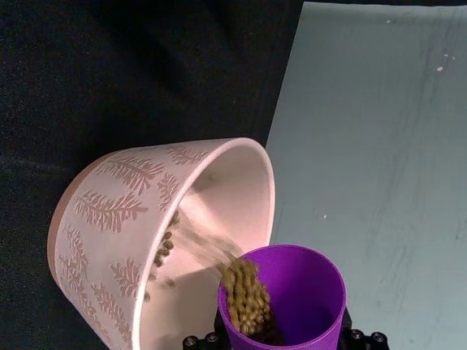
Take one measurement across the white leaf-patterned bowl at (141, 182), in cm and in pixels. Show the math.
True size ≈ 9.9 cm
Edge pixels: (93, 330), (216, 140)
Size in the image = √((216 − 93)² + (330 − 140)²) = 226 px
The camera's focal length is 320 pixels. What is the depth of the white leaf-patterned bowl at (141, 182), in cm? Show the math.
Depth = focal length × true size / size in the image = 320 × 9.9 / 226 = 14.0 cm
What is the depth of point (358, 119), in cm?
63.7
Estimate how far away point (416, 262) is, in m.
0.581
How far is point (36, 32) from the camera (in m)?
0.132
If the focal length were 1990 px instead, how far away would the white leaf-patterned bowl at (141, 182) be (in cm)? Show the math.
Depth = focal length × true size / size in the image = 1990 × 9.9 / 226 = 87.2 cm
